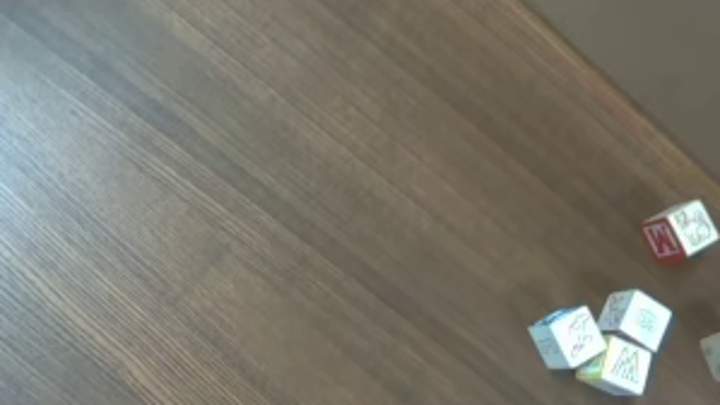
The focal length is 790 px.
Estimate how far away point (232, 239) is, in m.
0.489
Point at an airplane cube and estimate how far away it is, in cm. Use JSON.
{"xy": [636, 314], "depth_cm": 50.2}
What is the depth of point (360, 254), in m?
0.504
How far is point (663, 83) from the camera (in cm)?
55.2
